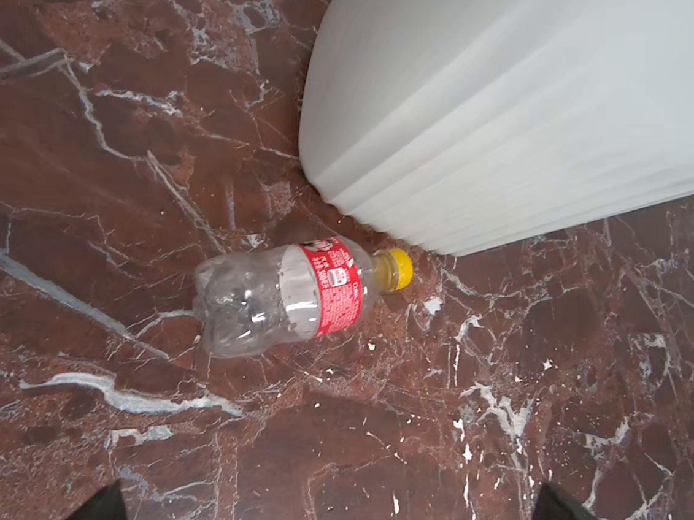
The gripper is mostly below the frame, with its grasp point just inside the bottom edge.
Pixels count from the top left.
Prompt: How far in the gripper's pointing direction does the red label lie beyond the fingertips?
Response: Approximately 169 mm.

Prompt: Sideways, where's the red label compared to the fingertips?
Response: For the red label: 10 mm right.

